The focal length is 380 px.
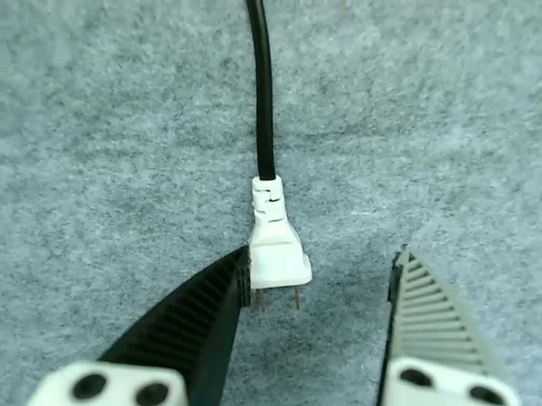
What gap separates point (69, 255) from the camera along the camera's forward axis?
13.6 centimetres

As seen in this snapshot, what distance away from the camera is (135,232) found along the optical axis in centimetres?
13.2

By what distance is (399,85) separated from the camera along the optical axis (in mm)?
111

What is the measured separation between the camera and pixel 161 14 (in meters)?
0.10

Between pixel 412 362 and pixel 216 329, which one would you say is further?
pixel 216 329

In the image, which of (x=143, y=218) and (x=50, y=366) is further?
(x=50, y=366)

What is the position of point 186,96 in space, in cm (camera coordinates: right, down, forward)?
(-2.5, -3.1, 11.1)

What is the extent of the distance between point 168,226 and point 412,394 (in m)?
0.09

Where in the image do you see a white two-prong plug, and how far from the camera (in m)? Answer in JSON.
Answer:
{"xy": [276, 251], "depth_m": 0.121}

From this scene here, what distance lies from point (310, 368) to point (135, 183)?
4.30 inches

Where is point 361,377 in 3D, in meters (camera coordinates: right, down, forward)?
(0.040, 0.079, 0.173)

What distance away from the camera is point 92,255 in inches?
5.37

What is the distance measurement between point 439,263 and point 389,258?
0.063 feet

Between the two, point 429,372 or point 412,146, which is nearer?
point 429,372

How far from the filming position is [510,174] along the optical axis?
12.6 centimetres

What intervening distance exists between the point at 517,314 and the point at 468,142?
3.30 inches

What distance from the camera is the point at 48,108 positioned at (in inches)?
4.40

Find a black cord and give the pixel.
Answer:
[263, 84]

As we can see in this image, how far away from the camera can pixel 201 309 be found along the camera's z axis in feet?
0.33
